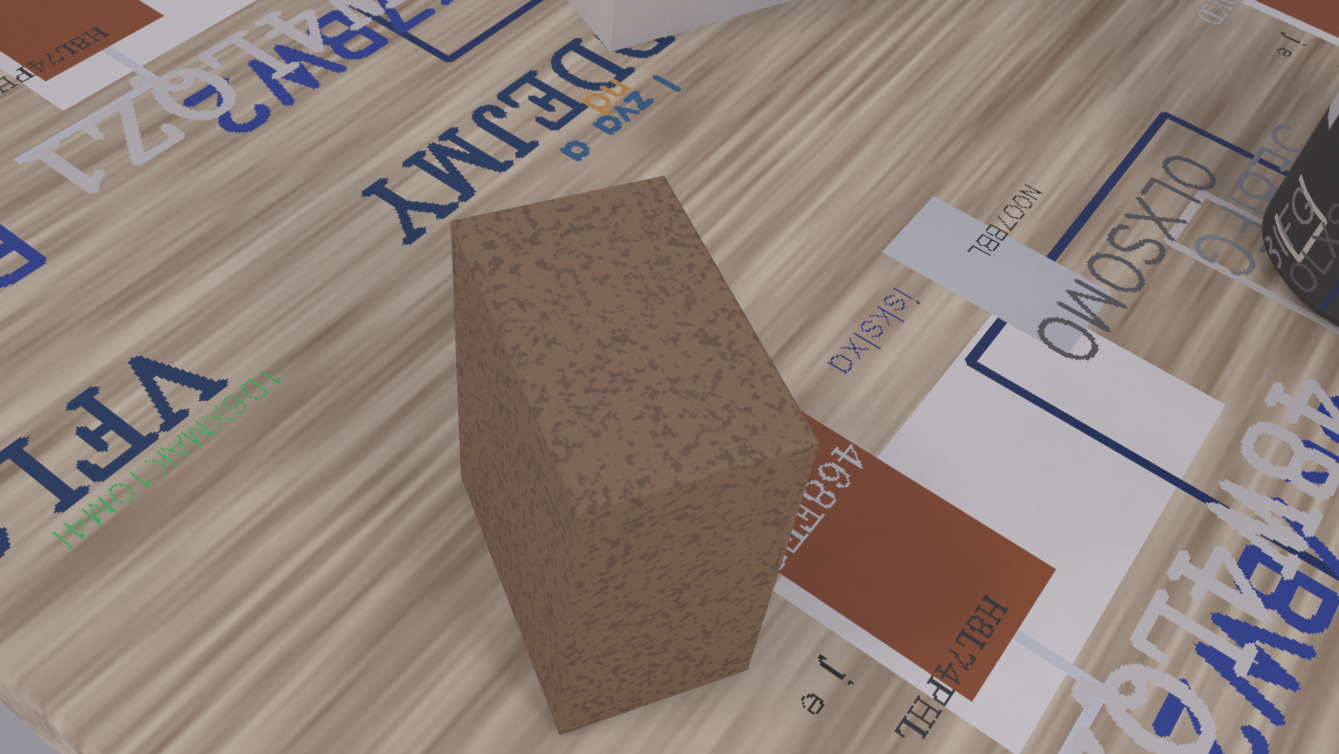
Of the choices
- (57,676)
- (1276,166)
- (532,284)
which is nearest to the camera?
(532,284)

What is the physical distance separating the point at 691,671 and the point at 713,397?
0.07 m

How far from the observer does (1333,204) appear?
34.0 centimetres

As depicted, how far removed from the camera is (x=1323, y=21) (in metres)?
0.45

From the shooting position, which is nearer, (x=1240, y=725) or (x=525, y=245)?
(x=525, y=245)

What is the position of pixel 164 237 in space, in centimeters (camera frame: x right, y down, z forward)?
(-12.8, -3.5, 33.6)

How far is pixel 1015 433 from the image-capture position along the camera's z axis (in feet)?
1.06

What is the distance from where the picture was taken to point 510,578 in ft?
0.89

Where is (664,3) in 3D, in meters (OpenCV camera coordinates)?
(-0.002, -0.112, 0.398)

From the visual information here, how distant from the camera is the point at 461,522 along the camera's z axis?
29.2 cm

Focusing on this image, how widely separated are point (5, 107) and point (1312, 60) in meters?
0.40

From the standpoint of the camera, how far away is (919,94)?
0.40 metres

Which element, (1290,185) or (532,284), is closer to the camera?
(532,284)

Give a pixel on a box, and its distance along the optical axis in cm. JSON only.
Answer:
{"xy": [621, 445], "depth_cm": 20.8}

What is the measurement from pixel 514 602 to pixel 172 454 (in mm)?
87

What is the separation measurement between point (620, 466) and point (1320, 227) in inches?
9.11

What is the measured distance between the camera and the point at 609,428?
21.0 cm

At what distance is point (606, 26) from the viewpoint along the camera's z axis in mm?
397
